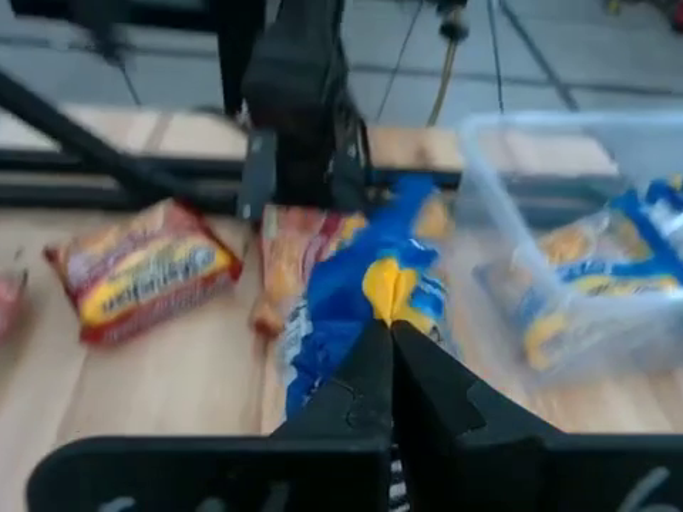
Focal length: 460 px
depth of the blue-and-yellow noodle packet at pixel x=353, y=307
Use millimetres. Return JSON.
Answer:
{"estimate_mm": 111}
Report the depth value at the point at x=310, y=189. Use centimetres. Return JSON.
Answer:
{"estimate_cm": 45.0}
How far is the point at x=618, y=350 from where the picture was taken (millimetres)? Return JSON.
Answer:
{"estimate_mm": 344}
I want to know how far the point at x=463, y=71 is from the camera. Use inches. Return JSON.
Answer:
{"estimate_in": 102.1}
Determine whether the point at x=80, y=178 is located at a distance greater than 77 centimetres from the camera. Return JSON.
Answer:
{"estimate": false}
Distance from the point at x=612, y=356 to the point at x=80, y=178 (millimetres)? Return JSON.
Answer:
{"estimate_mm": 521}
